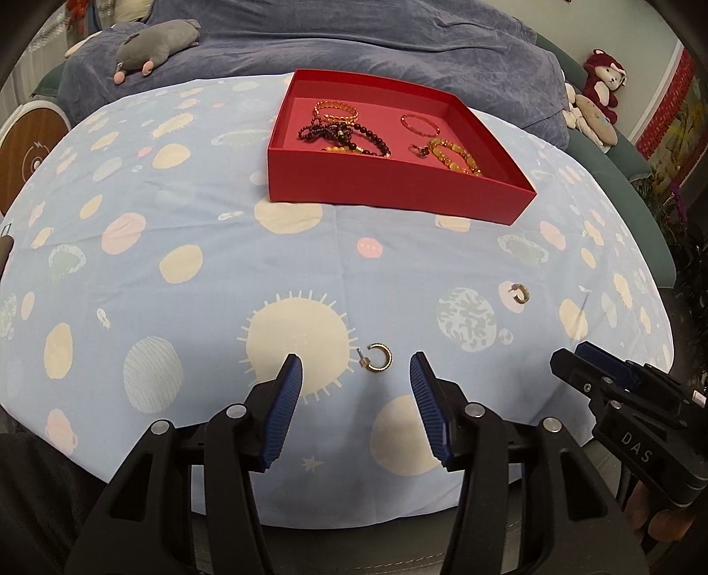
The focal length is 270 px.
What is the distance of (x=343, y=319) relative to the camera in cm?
16.6

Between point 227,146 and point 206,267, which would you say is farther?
point 227,146

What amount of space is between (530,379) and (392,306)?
122mm

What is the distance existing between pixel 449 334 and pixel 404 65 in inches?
37.92

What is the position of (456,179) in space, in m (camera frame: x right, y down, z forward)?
(0.081, -0.086, 0.195)

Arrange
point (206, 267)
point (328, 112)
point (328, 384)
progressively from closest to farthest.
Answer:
point (328, 384) < point (206, 267) < point (328, 112)

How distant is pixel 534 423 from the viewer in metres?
0.147

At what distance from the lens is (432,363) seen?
161mm

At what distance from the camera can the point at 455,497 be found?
0.388 feet

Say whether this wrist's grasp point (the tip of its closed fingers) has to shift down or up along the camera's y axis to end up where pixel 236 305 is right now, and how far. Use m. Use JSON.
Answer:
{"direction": "up", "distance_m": 0.024}

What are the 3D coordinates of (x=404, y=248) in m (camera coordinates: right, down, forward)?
(0.038, -0.030, 0.203)

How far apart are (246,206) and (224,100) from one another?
0.256 meters

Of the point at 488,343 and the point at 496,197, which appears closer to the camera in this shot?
the point at 488,343

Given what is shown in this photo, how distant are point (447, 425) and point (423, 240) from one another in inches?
6.42

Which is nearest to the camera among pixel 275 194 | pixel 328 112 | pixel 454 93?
pixel 275 194

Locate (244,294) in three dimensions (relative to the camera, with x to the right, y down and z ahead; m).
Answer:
(-0.070, 0.004, 0.162)

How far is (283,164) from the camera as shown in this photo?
173mm

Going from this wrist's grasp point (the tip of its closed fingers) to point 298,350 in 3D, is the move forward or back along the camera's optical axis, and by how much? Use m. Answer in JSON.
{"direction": "forward", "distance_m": 0.021}

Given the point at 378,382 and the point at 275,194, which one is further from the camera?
the point at 275,194

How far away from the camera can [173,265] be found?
0.162 m

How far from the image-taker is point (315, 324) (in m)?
0.161

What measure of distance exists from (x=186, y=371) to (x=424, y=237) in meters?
0.196

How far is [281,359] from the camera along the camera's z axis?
0.481 ft

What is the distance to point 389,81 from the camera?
305 mm

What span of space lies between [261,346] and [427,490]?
0.128m

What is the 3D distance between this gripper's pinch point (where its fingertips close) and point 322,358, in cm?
2.8

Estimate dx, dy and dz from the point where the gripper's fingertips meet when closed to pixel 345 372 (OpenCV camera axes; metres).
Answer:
(-0.005, 0.014, 0.019)
